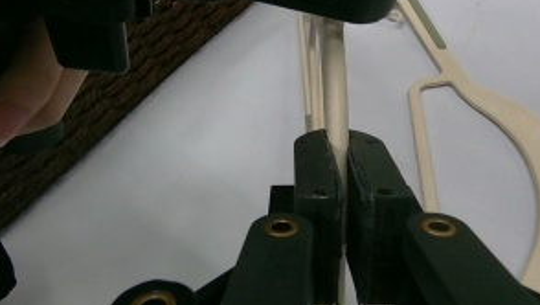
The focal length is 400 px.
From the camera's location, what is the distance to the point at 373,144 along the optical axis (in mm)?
103

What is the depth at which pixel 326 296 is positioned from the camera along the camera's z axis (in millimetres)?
80

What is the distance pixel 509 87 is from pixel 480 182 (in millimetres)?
68

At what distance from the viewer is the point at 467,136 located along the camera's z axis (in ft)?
0.692

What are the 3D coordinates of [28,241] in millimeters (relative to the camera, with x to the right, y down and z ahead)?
(-164, 60, 286)

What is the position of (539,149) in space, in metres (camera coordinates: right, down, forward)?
(0.136, -0.001, 0.190)

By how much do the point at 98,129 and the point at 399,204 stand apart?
286 mm

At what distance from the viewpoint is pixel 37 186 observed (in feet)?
0.984

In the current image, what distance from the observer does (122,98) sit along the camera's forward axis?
0.317 m

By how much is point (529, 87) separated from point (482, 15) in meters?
0.073

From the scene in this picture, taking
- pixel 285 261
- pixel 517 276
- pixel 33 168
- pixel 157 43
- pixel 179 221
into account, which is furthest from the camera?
pixel 157 43

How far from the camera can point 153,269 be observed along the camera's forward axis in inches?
9.27

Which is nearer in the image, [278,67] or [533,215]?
[533,215]

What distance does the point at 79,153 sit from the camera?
0.313m

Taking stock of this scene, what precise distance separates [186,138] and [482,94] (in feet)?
0.648

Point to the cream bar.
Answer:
(329, 72)

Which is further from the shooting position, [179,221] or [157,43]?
[157,43]

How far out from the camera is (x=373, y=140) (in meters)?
0.105
